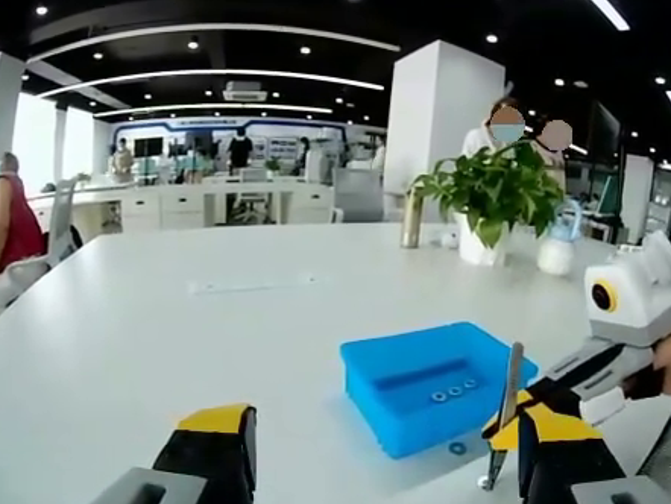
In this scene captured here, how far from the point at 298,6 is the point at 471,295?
325.6 centimetres

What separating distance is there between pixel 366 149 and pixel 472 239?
4.400 m

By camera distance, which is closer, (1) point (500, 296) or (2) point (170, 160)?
(1) point (500, 296)

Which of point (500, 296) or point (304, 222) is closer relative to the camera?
point (500, 296)

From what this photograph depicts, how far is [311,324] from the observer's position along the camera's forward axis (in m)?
0.468

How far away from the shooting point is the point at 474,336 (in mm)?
345

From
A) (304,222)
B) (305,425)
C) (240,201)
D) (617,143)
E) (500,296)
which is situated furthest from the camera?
(240,201)

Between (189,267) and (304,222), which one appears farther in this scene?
(304,222)

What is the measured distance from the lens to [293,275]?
66.4 centimetres

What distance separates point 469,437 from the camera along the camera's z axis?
243 mm

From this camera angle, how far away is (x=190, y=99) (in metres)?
4.971

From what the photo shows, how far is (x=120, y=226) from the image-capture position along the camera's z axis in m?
2.446

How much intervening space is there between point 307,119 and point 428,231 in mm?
4499

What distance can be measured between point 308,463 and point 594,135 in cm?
204.4

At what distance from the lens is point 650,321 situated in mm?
132

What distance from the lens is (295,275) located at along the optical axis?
66.4 cm

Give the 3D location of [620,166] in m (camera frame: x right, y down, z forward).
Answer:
(1.961, -0.630, 1.531)

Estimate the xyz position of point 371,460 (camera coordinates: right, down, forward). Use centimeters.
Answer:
(2.3, 17.6, 22.9)

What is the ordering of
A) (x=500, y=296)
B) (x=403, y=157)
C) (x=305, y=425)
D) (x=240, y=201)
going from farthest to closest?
(x=240, y=201) > (x=403, y=157) > (x=500, y=296) > (x=305, y=425)

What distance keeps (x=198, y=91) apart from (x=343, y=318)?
19.452 ft

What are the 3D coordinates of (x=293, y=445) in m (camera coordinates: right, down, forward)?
(-0.043, 0.169, 0.245)

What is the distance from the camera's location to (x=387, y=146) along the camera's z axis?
366.1cm

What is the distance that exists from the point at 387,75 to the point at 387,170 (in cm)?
190.2
